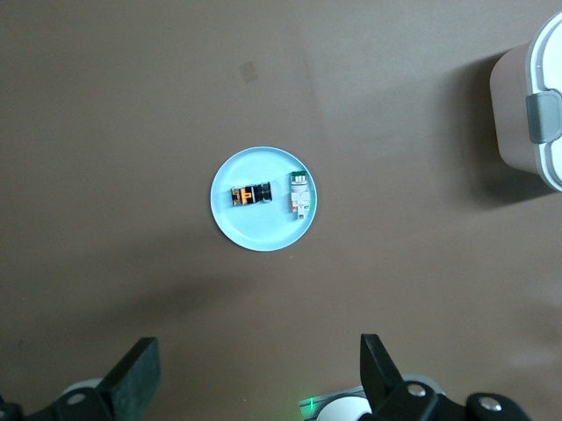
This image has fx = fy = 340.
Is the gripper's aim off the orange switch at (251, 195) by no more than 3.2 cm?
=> no
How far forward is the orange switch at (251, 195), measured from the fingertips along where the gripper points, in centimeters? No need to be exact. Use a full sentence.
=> The gripper's remaining advance to be level with the orange switch at (251, 195) is 42 cm.
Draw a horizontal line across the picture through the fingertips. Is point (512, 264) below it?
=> No.
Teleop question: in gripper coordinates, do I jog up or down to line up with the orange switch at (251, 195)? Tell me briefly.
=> It's up.
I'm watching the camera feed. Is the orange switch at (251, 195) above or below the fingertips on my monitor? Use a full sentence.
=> The orange switch at (251, 195) appears above the fingertips in the picture.
